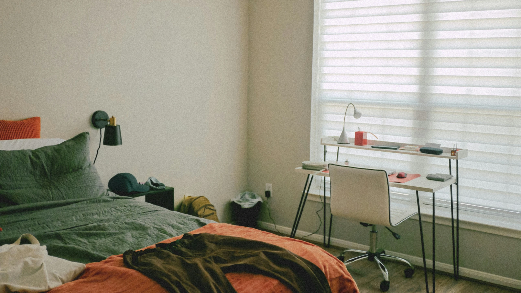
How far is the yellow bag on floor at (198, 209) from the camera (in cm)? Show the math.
Edges: (177, 210), (219, 220)
Actual span: about 36.0 cm
Apparent span = sqrt((219 - 177)^2 + (220 - 210)^2) = 43 px
Focal length: about 410 px
Distance from the camera = focal length * actual span / apparent span = 410 * 36.0 / 43 = 343.3 cm
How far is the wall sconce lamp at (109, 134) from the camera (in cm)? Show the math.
Edges: (92, 114), (94, 163)
Actual span: about 32.1 cm
Apparent span = sqrt((94 - 92)^2 + (163 - 114)^2) = 49 px
Distance from the camera = focal length * actual span / apparent span = 410 * 32.1 / 49 = 268.6 cm
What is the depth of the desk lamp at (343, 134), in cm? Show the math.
Edges: (352, 103), (342, 144)
Actual span: about 33.3 cm
Apparent span = sqrt((352 - 342)^2 + (144 - 103)^2) = 42 px
Distance from the camera = focal length * actual span / apparent span = 410 * 33.3 / 42 = 325.1 cm
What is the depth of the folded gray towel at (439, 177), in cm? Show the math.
Edges: (426, 176), (450, 178)
Actual span: about 16.9 cm
Apparent span = sqrt((450 - 426)^2 + (178 - 176)^2) = 24 px
Distance from the camera = focal length * actual span / apparent span = 410 * 16.9 / 24 = 288.7 cm
